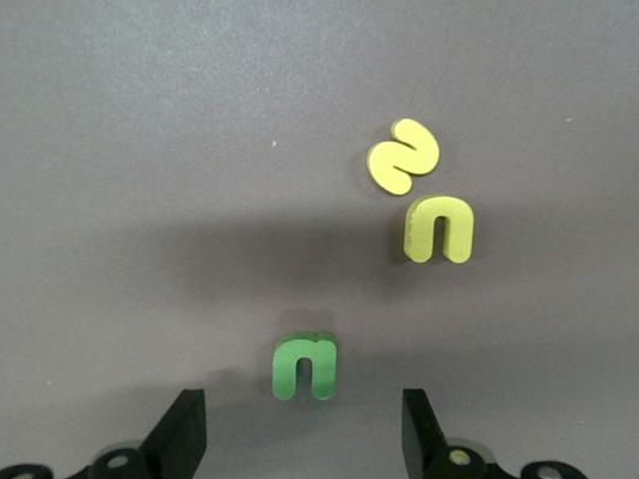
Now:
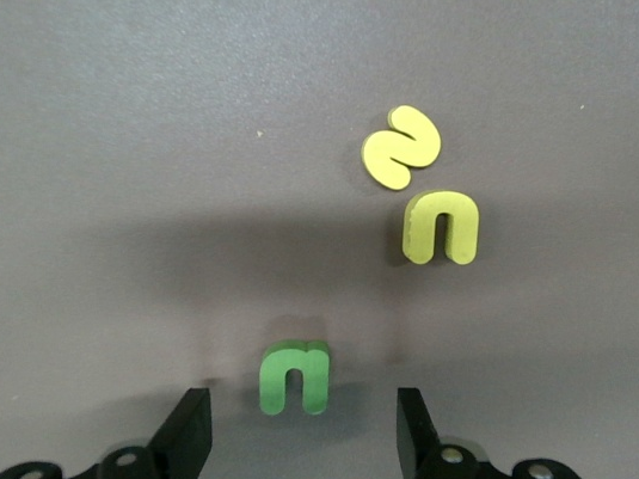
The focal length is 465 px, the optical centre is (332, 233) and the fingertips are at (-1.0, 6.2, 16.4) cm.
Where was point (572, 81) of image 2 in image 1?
[560, 96]
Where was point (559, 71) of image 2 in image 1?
[548, 87]
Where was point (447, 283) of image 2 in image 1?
[445, 280]
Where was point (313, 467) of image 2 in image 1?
[321, 449]
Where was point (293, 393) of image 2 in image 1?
[303, 380]
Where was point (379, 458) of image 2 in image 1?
[381, 441]
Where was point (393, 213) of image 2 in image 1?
[396, 215]
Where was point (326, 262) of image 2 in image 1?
[334, 260]
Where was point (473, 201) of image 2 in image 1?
[468, 205]
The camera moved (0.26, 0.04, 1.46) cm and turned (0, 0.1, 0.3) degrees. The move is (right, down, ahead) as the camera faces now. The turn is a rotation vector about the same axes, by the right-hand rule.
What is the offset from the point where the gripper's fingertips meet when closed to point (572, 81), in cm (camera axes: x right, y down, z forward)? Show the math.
In image 1: (560, 96)
Lens distortion: small
With the camera's turn undone = (560, 96) rotated by (0, -0.1, -0.3) degrees = (558, 95)
Disparity in x = 558 - 572 = -14 px
Pixels from centre = 558 - 332 = 226 px
Depth = (focal length × move right - pixels from centre × move ahead) / disparity = (465 × 0.26 - 226 × 1.46) / (-14) = (120.9 - 329.96) / (-14) = -209.06 / (-14) = 14.9 cm
Right of the camera = (x - centre x) × depth / focal length = (572 - 332) × 14.9 / 465 = 7.7 cm
Down from the camera = (y - centre y) × depth / focal length = (81 - 233) × 14.9 / 465 = -4.9 cm
From the fingertips = (right, down, depth) - fingertips = (7.7, -4.9, 14.9) - (-1.0, 6.2, 16.4) = (8.7, -11.1, -1.5) cm
Between the fingers? no
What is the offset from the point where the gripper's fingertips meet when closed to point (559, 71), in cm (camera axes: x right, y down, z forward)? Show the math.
In image 1: (548, 87)
Lens distortion: small, but the point shifts too little to triangulate reliably
Depth ≈ 15.0 cm
Right of the camera = (x - centre x) × depth / focal length = (559 - 332) × 15.0 / 465 = 7.3 cm
Down from the camera = (y - centre y) × depth / focal length = (71 - 233) × 15.0 / 465 = -5.2 cm
From the fingertips = (right, down, depth) - fingertips = (7.3, -5.2, 15.0) - (-1.0, 6.2, 16.4) = (8.3, -11.4, -1.4) cm
Between the fingers? no
